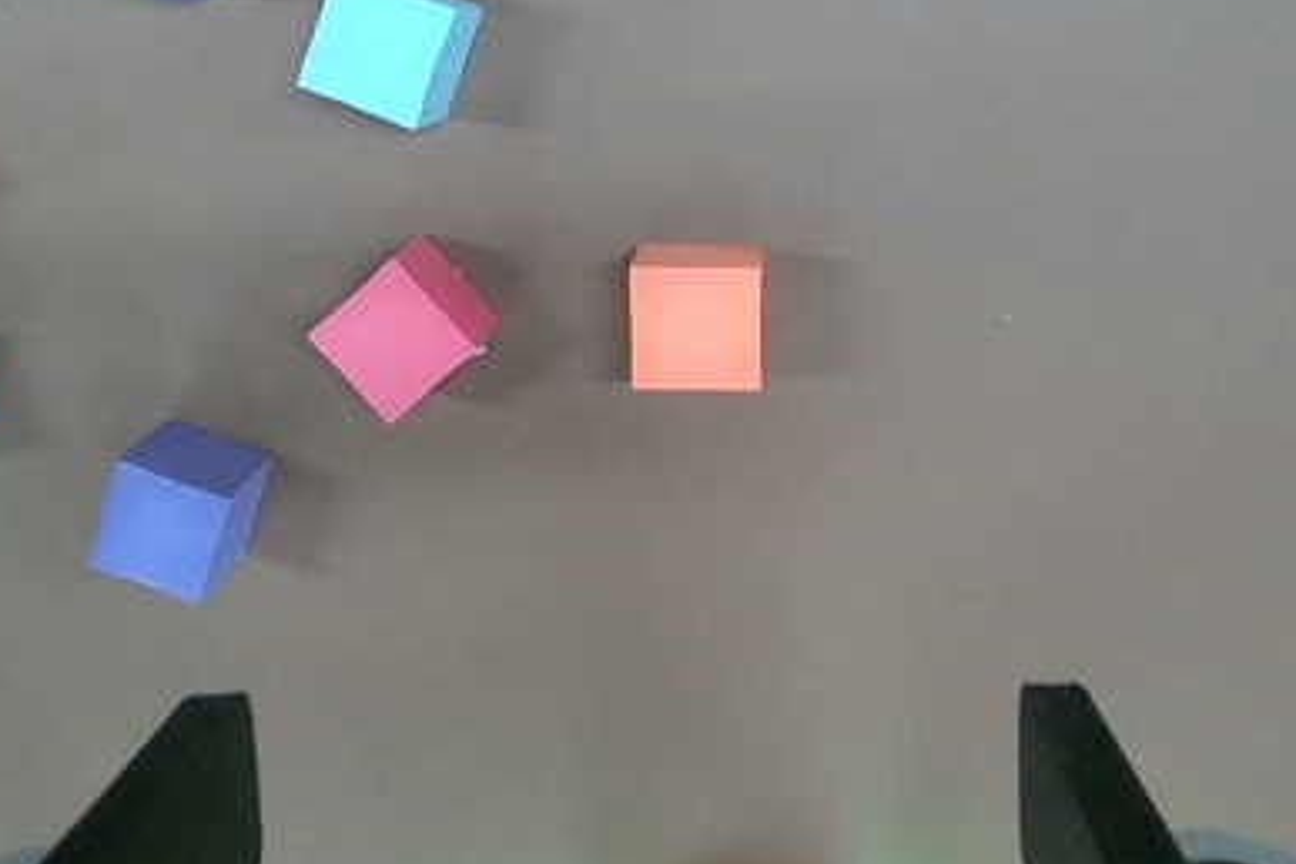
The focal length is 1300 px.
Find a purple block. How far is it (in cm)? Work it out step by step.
Position in the image: (185, 493)
Edge pixels: (153, 589), (205, 430)
Apparent span = √((205 - 153)² + (589 - 430)²) = 167 px
True span ≈ 8.3 cm
Distance from the camera = focal length · true span / apparent span = 1300 · 8.3 / 167 = 64.6 cm
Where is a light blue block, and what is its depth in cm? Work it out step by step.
Position in the image: (393, 35)
Edge pixels: (318, 21), (460, 70)
Apparent span = √((460 - 318)² + (70 - 21)²) = 150 px
True span ≈ 6.7 cm
Distance from the camera = focal length · true span / apparent span = 1300 · 6.7 / 150 = 58.1 cm
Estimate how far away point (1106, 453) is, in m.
0.677
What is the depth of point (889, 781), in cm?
72.0
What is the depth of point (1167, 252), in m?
0.655
